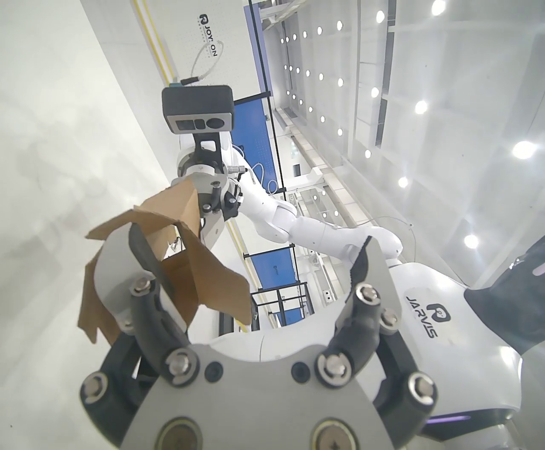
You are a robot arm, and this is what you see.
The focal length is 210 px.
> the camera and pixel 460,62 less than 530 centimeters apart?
yes
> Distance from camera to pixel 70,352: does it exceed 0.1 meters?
yes
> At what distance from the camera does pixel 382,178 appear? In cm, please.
491.8 centimeters
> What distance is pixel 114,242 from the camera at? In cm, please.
9.3 centimeters
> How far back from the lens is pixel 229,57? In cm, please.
227.9 centimeters
